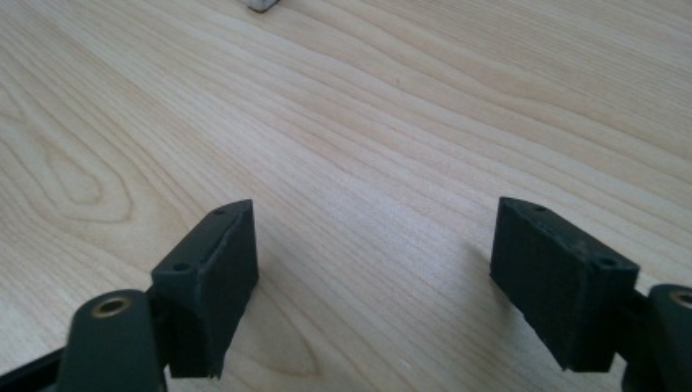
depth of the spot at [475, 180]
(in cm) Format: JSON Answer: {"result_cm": 12.2}
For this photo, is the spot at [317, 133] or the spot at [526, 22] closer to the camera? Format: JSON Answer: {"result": "spot at [317, 133]"}
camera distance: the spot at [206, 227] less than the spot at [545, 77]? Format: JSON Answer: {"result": true}
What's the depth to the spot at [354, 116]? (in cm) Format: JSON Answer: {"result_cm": 13.6}
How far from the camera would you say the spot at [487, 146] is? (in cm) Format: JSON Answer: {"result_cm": 12.9}
